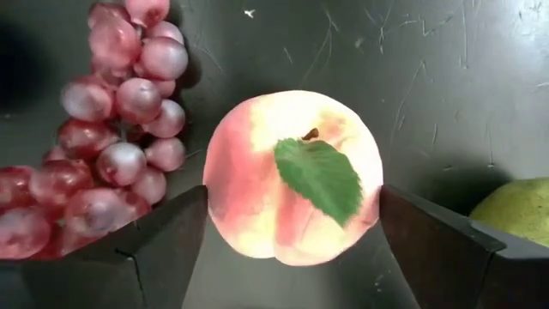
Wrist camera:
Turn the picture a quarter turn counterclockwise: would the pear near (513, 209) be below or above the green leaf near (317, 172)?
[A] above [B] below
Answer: [A]
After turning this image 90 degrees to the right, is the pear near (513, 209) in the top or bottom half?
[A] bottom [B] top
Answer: [A]
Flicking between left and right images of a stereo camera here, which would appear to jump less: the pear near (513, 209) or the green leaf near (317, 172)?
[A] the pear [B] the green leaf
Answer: [A]
